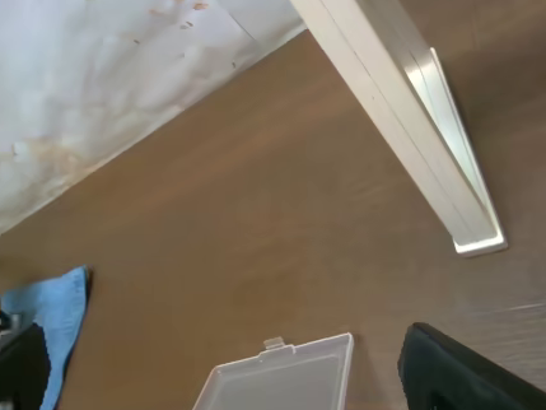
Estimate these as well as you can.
From the lens, pixel (390, 3) is about 0.264 m away.
distance from pixel (390, 3) to pixel (477, 380) is roughly 0.246 m
The camera is separated from pixel (442, 99) by 0.301 m.
In camera coordinates, pixel (477, 380) has a depth of 0.076 m.
